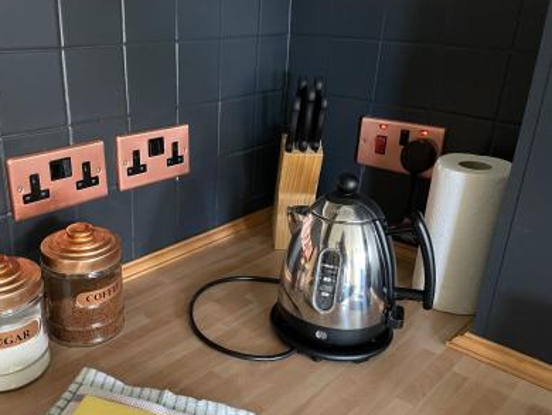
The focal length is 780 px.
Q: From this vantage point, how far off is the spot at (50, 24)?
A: About 1.004 m
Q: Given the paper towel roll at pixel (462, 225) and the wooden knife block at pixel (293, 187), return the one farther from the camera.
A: The wooden knife block
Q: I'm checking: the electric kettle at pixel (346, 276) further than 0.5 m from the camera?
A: Yes
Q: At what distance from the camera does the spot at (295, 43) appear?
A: About 1.360 m
